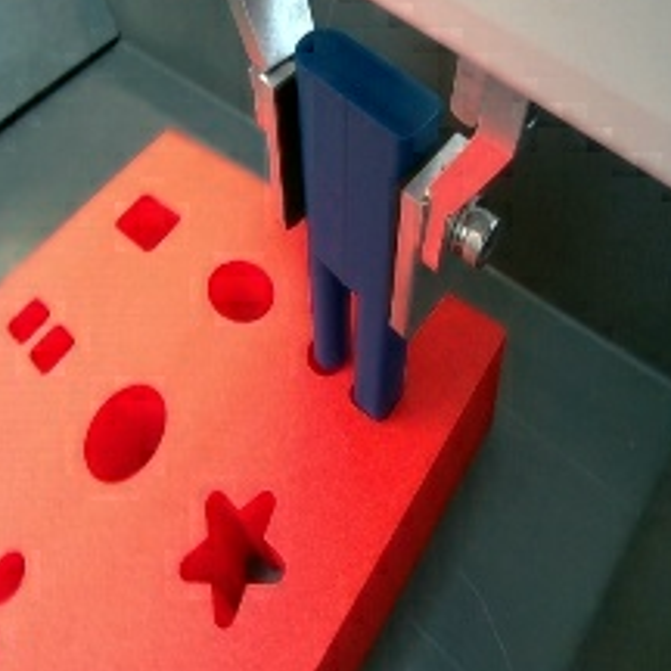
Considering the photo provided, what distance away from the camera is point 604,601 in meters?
0.187

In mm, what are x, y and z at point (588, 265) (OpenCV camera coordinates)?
(122, -25, 234)

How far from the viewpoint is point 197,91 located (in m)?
0.419

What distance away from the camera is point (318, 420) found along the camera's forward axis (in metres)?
0.187

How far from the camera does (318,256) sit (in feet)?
0.510

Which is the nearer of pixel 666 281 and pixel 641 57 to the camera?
pixel 641 57

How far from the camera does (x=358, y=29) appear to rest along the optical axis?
0.283m

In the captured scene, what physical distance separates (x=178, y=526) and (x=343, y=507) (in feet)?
0.199

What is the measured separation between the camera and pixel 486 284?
0.884 feet

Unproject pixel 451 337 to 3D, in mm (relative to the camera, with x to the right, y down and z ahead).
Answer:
(47, 1, 197)

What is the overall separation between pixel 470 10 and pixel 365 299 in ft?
0.257

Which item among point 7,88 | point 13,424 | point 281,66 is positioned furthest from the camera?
point 7,88

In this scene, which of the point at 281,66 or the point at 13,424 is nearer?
the point at 281,66

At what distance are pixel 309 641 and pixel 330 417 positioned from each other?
61mm

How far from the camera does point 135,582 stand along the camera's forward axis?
167mm

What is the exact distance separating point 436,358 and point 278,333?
0.223 feet

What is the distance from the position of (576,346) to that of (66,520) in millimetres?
237

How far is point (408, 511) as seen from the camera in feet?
0.550

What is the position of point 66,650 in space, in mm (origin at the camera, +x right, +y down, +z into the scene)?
(-91, 80, 159)

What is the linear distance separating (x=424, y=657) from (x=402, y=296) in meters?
0.118

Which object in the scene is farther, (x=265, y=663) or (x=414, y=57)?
(x=414, y=57)

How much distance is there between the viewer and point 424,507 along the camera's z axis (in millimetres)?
182

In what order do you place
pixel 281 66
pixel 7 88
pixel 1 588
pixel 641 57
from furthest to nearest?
1. pixel 7 88
2. pixel 1 588
3. pixel 281 66
4. pixel 641 57
